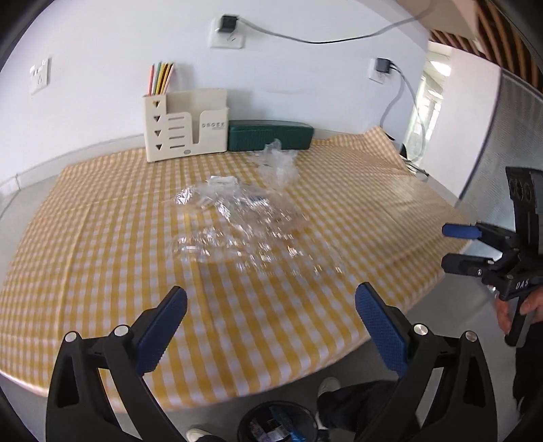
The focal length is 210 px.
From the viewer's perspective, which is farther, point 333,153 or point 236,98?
point 333,153

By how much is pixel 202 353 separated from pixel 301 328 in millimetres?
101

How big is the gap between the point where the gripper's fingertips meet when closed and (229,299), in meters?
0.100

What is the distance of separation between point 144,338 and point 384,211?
44.5 cm

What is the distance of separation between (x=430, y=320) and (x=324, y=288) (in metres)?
1.351

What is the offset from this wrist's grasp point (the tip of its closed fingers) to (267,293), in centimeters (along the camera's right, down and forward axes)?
(-0.2, 4.1, 9.1)

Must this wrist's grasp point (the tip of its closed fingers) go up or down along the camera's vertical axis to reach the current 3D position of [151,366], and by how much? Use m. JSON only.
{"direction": "down", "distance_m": 0.022}

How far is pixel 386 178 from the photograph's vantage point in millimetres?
550

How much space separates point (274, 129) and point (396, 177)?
419 millimetres

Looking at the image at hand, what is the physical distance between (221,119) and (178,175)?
0.174m

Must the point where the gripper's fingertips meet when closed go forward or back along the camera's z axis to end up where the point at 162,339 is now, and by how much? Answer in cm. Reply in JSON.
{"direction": "back", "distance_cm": 5.8}

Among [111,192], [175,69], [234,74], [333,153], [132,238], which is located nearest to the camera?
[132,238]

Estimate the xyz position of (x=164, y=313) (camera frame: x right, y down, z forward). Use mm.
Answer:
(-47, 40, 79)

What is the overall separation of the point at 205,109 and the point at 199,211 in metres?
0.295

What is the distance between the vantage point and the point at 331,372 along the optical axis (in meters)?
0.802

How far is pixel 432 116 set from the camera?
1585mm

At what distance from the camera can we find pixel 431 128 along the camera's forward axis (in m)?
1.657

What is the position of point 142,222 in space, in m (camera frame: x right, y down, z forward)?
(-0.192, -0.002, 0.273)

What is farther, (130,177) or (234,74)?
(234,74)

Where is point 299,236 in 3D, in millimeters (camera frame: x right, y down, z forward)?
(43, 18, 298)

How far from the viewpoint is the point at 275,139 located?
54.6 cm

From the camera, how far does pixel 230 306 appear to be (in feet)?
0.665

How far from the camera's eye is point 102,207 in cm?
28.5

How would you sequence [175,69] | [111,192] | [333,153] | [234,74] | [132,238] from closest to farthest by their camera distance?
[132,238], [111,192], [175,69], [234,74], [333,153]

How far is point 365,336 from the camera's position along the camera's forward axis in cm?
19.2

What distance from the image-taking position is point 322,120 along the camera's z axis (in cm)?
65.8

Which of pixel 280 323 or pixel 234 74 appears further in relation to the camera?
pixel 234 74
